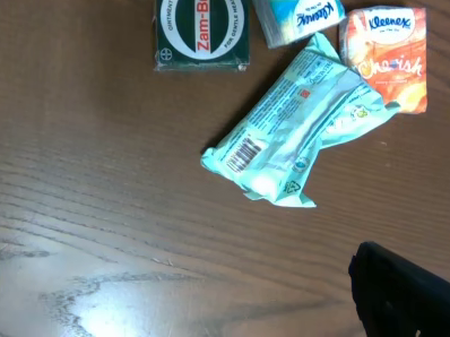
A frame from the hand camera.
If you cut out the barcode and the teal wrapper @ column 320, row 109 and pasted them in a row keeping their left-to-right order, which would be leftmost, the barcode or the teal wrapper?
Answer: The barcode
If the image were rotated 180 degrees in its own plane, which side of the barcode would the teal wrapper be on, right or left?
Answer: Left
